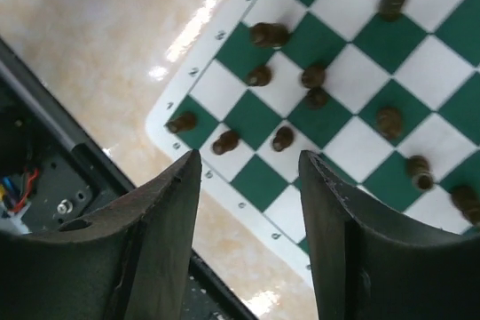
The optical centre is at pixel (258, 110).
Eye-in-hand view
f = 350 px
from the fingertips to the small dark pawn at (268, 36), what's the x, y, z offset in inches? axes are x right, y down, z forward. (0.4, -2.6, 2.5)
